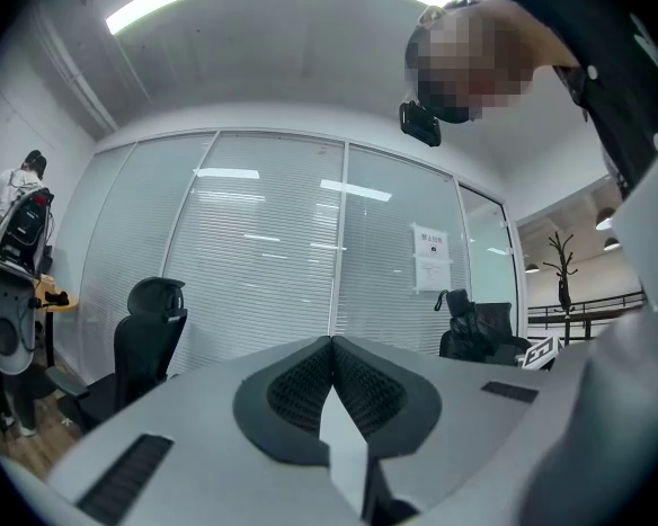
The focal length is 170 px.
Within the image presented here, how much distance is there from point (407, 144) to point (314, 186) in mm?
997

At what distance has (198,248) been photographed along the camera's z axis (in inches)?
33.84

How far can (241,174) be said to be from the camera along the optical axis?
981 mm

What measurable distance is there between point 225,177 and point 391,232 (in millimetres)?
1165

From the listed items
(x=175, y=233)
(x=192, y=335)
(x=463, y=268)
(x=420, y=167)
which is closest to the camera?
(x=192, y=335)

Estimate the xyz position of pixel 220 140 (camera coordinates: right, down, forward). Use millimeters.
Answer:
(-863, -957, 1014)

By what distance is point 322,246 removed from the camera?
96.6cm

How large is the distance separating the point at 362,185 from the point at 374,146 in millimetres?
417

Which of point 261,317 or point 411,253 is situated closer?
point 261,317

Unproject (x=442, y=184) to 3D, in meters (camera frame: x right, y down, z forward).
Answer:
(0.983, -0.675, 1.220)

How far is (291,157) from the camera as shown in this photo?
1.06 metres

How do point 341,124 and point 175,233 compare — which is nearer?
point 175,233

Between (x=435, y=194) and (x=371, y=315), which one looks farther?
(x=435, y=194)

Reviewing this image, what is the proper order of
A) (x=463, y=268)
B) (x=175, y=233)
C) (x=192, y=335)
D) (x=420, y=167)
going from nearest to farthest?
(x=192, y=335)
(x=175, y=233)
(x=463, y=268)
(x=420, y=167)

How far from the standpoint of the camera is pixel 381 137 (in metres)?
1.21

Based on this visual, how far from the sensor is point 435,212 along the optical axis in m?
1.14

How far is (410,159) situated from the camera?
1188 mm

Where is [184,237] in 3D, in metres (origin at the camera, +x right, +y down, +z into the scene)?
(-0.890, -0.149, 0.854)

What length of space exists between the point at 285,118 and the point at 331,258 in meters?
1.25

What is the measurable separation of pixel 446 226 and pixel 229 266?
4.956ft

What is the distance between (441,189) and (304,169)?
112.4cm

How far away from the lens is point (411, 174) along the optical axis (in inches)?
46.48

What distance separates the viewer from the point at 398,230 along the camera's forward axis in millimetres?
1056
